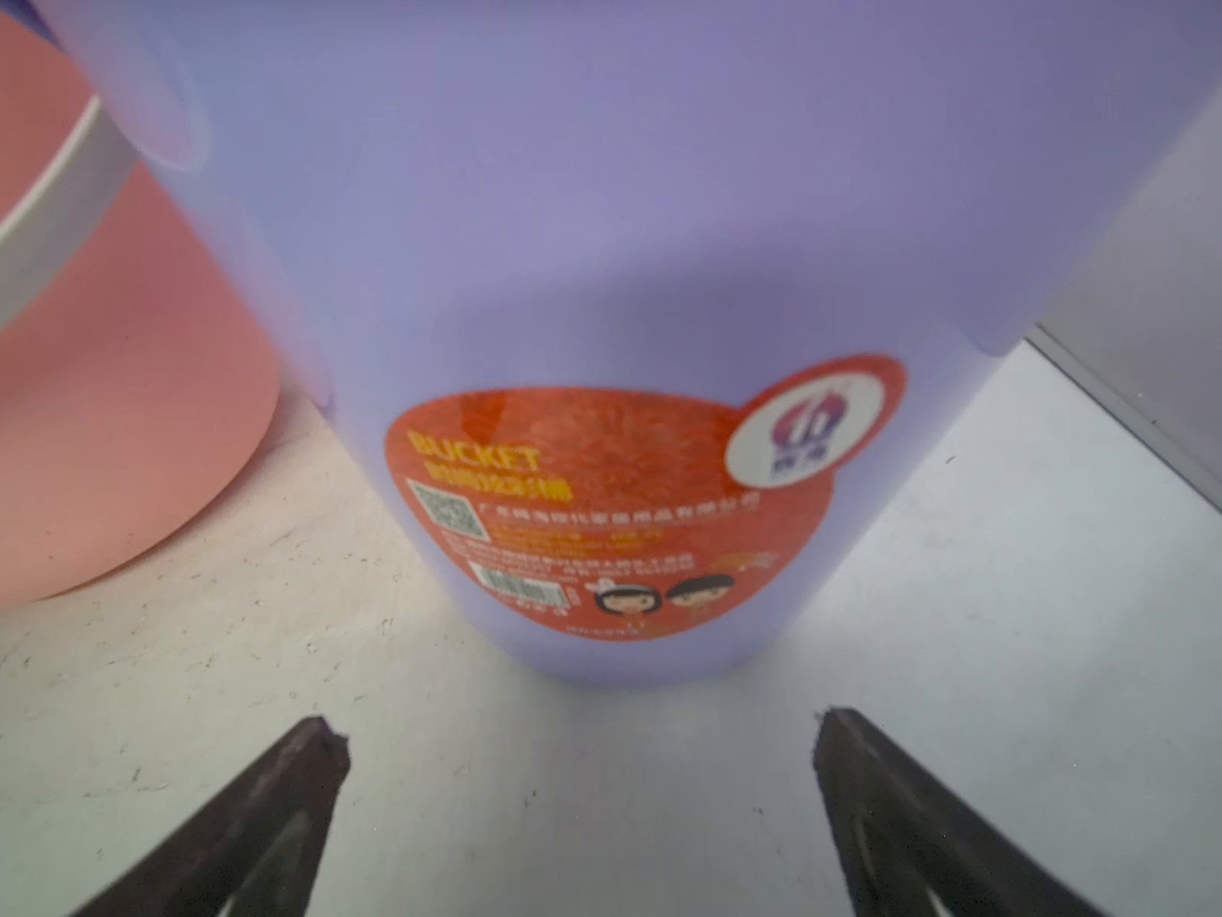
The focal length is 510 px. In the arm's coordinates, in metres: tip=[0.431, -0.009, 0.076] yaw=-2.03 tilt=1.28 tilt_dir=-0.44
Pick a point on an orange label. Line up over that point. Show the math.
Orange label: pixel (611, 508)
Spot straight below the gripper: (590, 832)
Gap right in the image ≈ 0.009 m
Gap up in the image ≈ 0.017 m
Image right, in the arm's axes = (cos(yaw), sin(yaw)) = (cos(-2.03), sin(-2.03)) = (-0.443, -0.896)
Image up, in the arm's axes = (-sin(yaw), cos(yaw)) = (0.896, -0.443)
Move = gap right * image right + gap up * image up = 0.009 * (-0.443, -0.896) + 0.017 * (0.896, -0.443) = (0.011, -0.016) m
Goal = tip + move = (0.431, -0.009) + (0.011, -0.016) = (0.442, -0.025) m
Distance to move = sqrt(0.011^2 + (-0.016)^2) = 0.019 m
Lined up already (within 0.02 m)? 0.019 < 0.02, so yes
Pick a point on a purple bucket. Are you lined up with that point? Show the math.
Purple bucket: pixel (642, 237)
Spot straight below the gripper: (590, 832)
Gap right in the image ≈ 0.012 m
Gap up in the image ≈ 0.015 m
Image right, in the arm's axes = (cos(yaw), sin(yaw)) = (cos(-2.03), sin(-2.03)) = (-0.443, -0.896)
Image up, in the arm's axes = (-sin(yaw), cos(yaw)) = (0.896, -0.443)
Move = gap right * image right + gap up * image up = 0.012 * (-0.443, -0.896) + 0.015 * (0.896, -0.443) = (0.008, -0.017) m
Goal = tip + move = (0.431, -0.009) + (0.008, -0.017) = (0.439, -0.026) m
Distance to move = sqrt(0.008^2 + (-0.017)^2) = 0.019 m
Lined up (within 0.02 m)? 0.019 < 0.02, so yes
